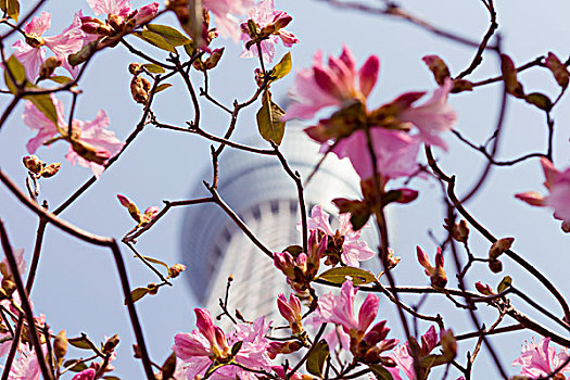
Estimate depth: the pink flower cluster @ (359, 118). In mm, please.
348 mm from the camera.
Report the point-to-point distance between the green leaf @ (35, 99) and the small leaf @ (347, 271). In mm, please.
That's roughly 224 mm.
